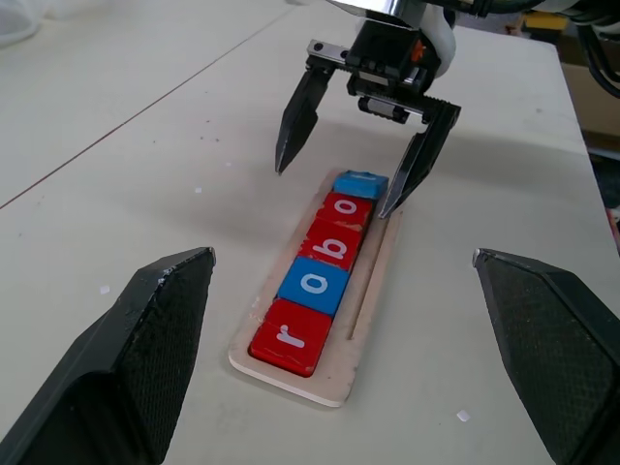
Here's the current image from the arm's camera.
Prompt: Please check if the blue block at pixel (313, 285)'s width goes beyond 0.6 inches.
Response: yes

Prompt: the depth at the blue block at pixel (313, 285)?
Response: Roughly 20.7 centimeters from the viewpoint.

